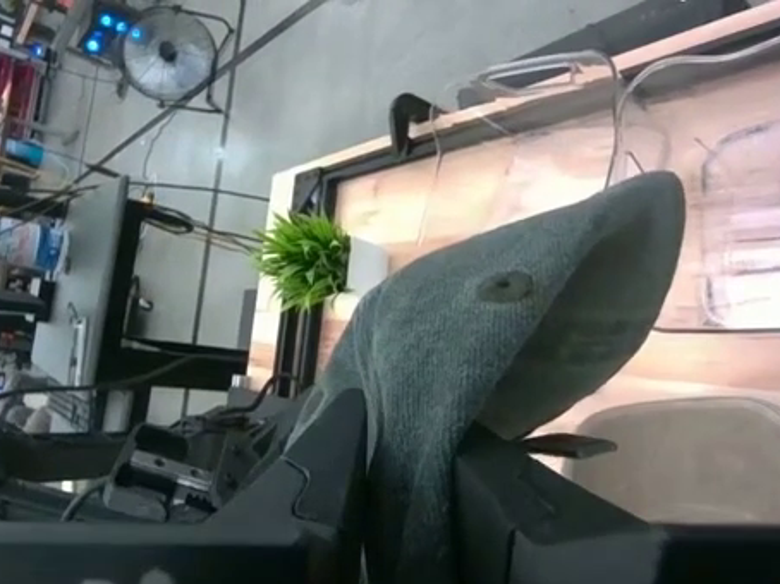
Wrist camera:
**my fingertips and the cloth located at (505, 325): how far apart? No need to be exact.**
~3 centimeters

